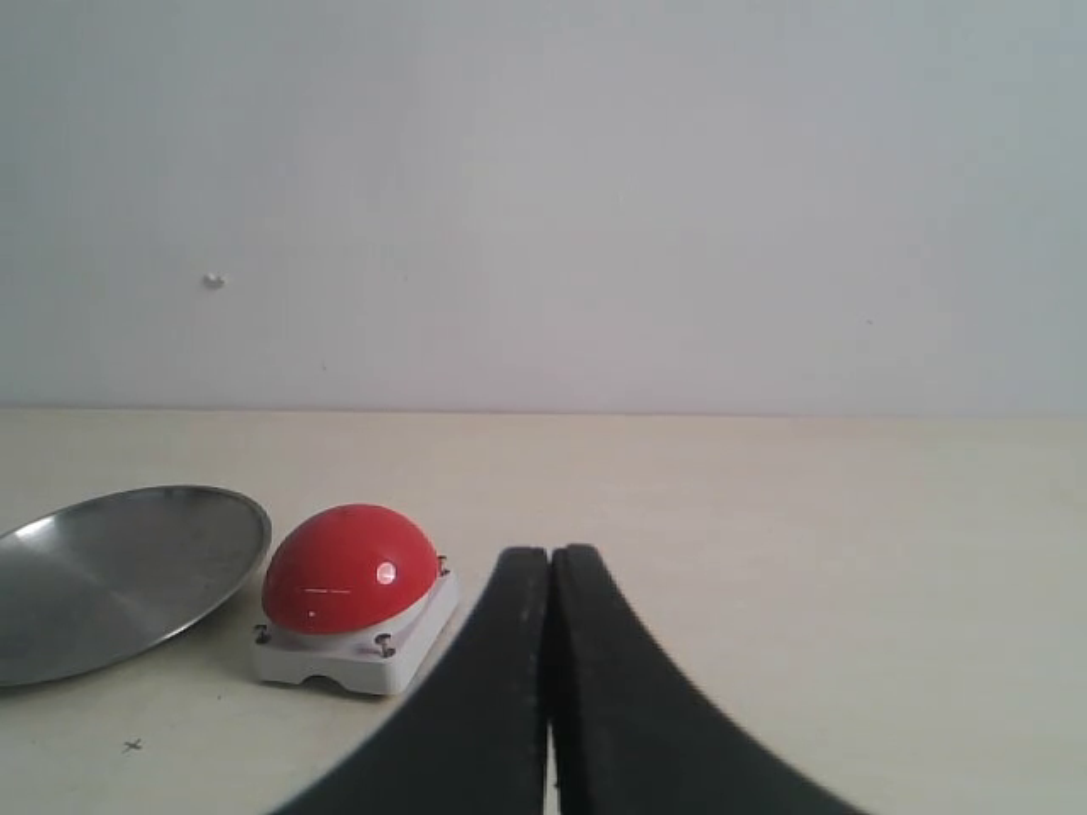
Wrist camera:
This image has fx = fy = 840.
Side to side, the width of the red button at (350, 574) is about 0.102 m.
